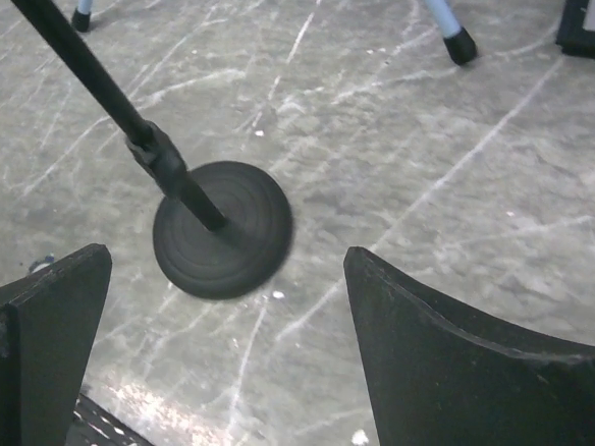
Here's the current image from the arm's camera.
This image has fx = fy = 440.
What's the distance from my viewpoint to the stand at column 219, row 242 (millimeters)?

345mm

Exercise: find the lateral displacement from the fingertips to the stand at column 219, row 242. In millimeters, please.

Left by 12mm

